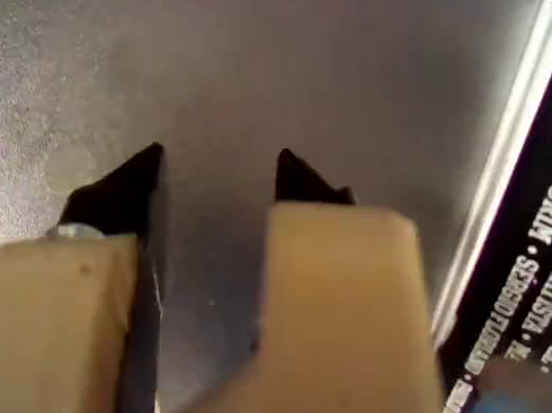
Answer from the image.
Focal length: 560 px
depth at the point at x=210, y=40: 23.9 centimetres.
the point at x=110, y=3 z-depth: 20.0 centimetres.
direct distance the point at x=182, y=27–the point at x=173, y=90: 2.8 centimetres.
straight-line distance the point at x=110, y=3 to the point at x=191, y=128: 7.3 centimetres.
